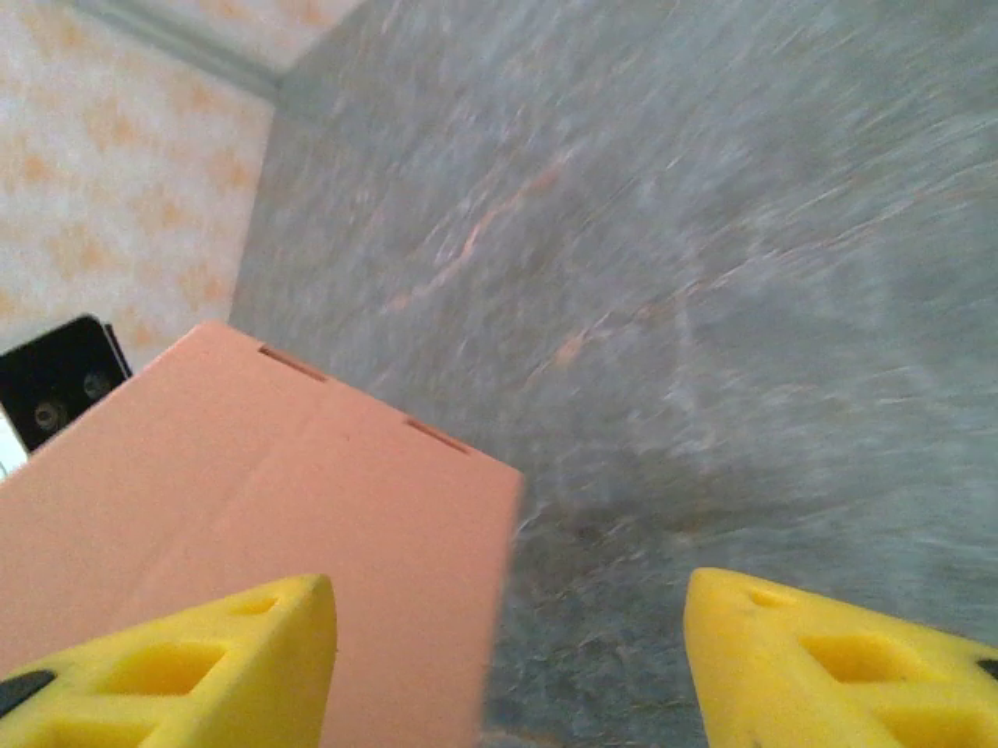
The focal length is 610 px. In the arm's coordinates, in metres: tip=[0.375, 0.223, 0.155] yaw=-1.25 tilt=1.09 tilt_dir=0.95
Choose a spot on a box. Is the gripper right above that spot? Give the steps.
Box: at (230, 471)
Where the gripper would land: (854, 592)
Error right in the picture ≈ -0.064 m
Error up in the picture ≈ 0.026 m
Picture right, in the arm's axes = (cos(yaw), sin(yaw)) = (cos(-1.25), sin(-1.25)) = (0.315, -0.949)
Picture up, in the arm's axes = (-sin(yaw), cos(yaw)) = (0.949, 0.315)
Move = error right × picture right + error up × picture up = -0.064 × (0.315, -0.949) + 0.026 × (0.949, 0.315) = (0.005, 0.069) m
New position = tip + move = (0.375, 0.223) + (0.005, 0.069) = (0.380, 0.292) m
Distance to move = √(0.005² + 0.069²) = 0.069 m
Lined up (within 0.02 m)? 0.069 ≥ 0.02, so no
